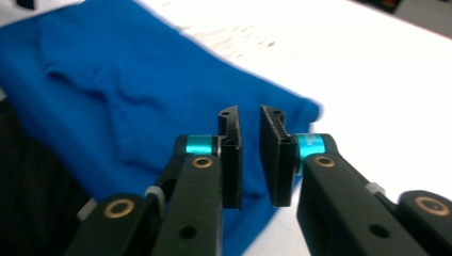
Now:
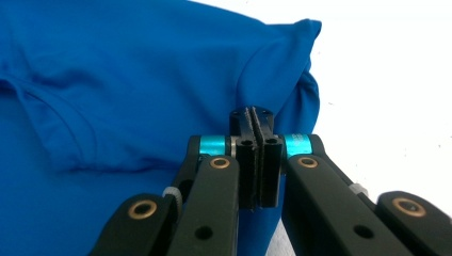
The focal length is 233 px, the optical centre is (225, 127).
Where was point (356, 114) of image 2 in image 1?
[373, 100]
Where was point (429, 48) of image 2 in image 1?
[423, 86]
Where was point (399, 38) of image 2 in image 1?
[406, 78]
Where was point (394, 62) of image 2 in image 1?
[401, 87]
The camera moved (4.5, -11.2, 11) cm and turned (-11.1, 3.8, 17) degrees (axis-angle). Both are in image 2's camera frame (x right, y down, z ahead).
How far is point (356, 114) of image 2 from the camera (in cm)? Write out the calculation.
In image 1: (373, 100)
Lens distortion: small
With the camera's turn undone = (373, 100) rotated by (11.1, -3.8, -17) degrees = (339, 14)
Shift in y = 14 - 114 = -100 px
Pixels from centre = 14 - 127 = -113 px
Depth = (focal length × move down - pixels from centre × move ahead) / shift = (233 × (-11.2) - (-113) × 11) / (-100) = (-2609.6 - (-1243)) / (-100) = -1366.6 / (-100) = 13.7 cm
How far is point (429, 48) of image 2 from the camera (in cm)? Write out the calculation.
In image 1: (423, 86)
Lens distortion: small
With the camera's turn undone = (423, 86) rotated by (11.1, -3.8, -17) degrees = (385, -16)
Shift in y = -16 - 48 = -64 px
Pixels from centre = -16 - 127 = -143 px
Depth = (focal length × move down - pixels from centre × move ahead) / shift = (233 × (-11.2) - (-143) × 11) / (-64) = (-2609.6 - (-1573)) / (-64) = -1036.6 / (-64) = 16.2 cm
